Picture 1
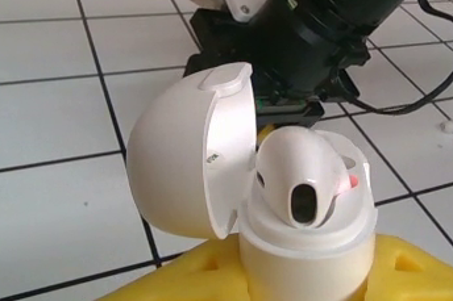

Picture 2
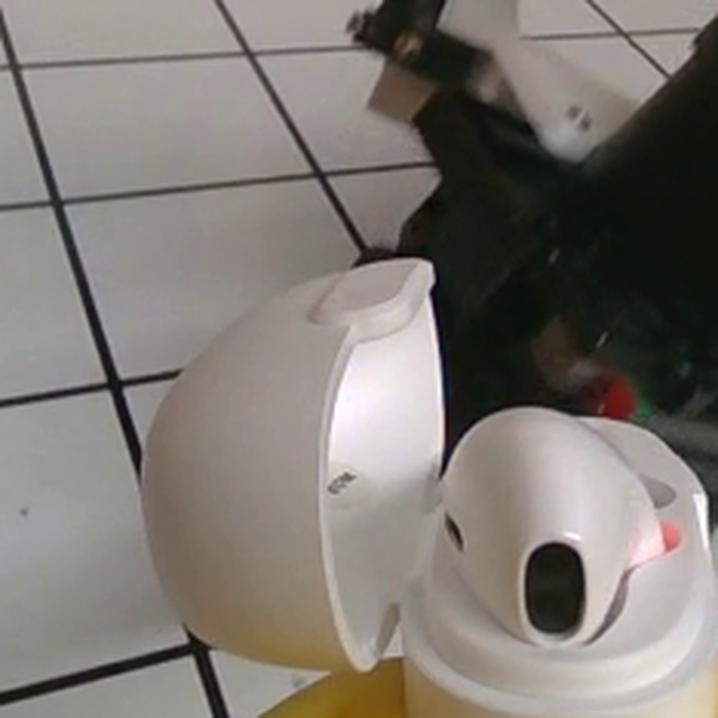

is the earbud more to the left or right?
right
